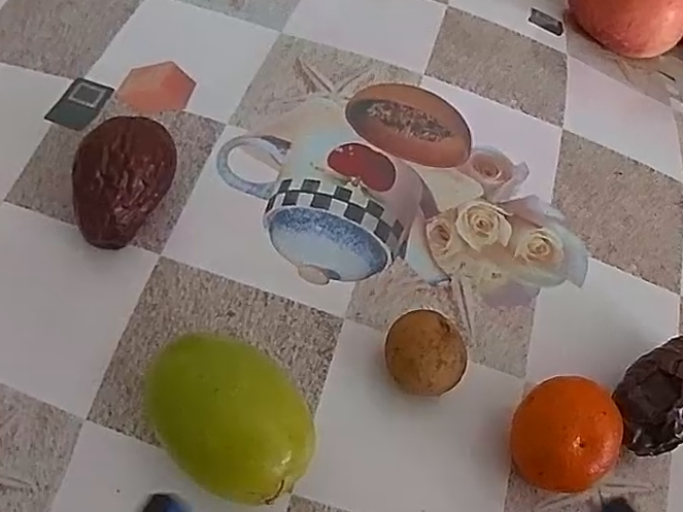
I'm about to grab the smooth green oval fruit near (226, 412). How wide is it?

~49 mm

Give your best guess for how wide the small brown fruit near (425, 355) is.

~25 mm

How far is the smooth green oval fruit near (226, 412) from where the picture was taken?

~155 mm

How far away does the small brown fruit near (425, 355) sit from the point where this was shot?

~191 mm

